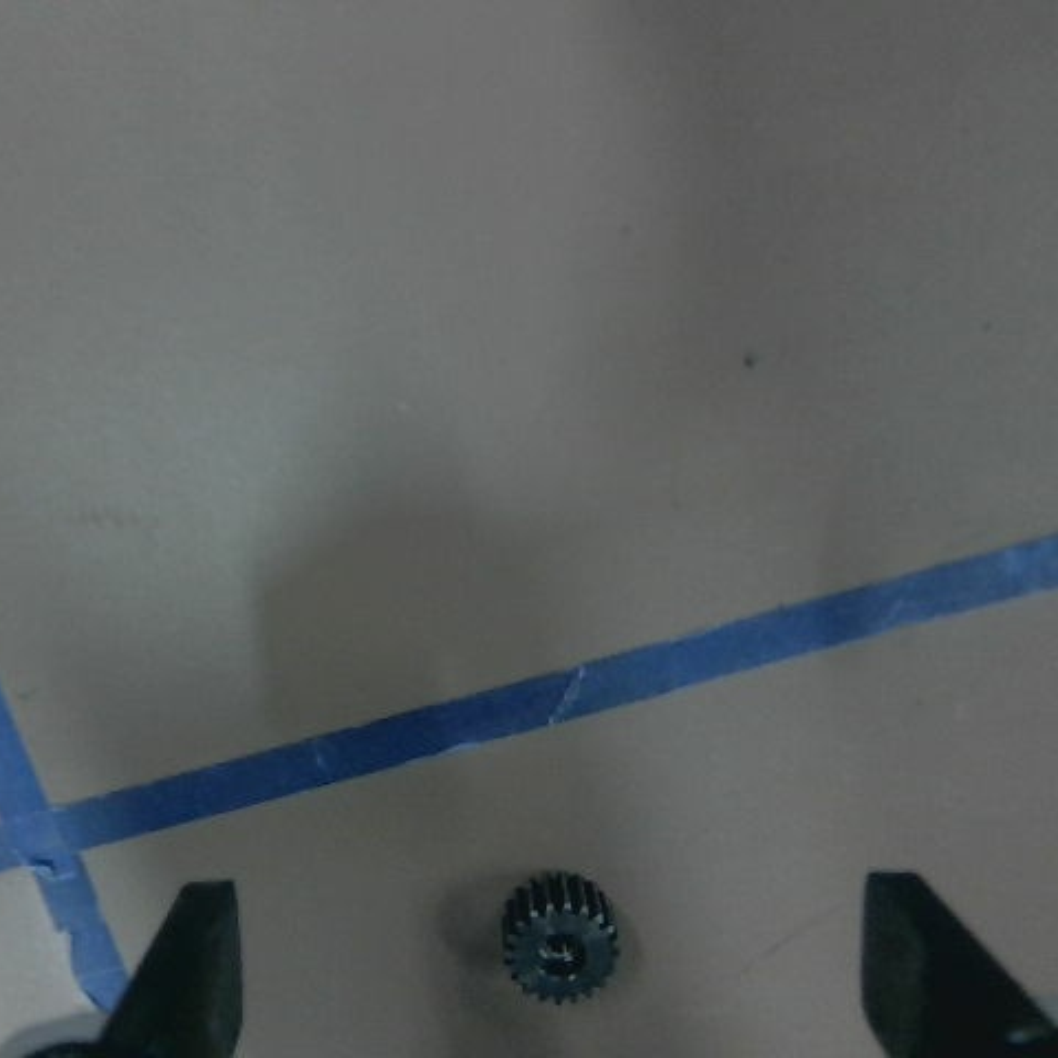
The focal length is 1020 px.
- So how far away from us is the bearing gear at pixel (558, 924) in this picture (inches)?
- 7.5 in
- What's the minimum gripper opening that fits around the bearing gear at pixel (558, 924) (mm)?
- 21 mm
